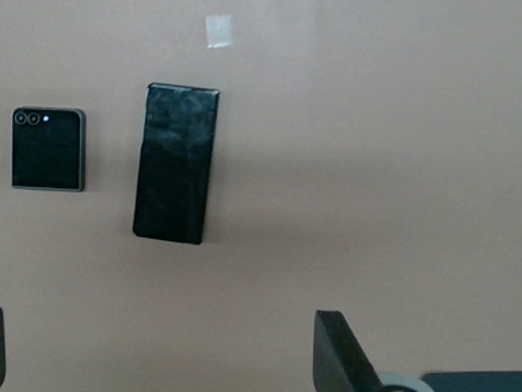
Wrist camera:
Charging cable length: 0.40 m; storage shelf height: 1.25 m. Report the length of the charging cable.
0.40 m
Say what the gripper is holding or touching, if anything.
The gripper doesn't appear to be holding anything.
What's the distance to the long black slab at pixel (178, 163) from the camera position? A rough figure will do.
Close to 21in.
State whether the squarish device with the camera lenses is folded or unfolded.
It looks like a flip phone that is folded shut.
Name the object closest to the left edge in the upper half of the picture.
It is a small, dark, squarish phone with two camera lenses.
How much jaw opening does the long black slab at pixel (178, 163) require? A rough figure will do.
I'd say 3in.
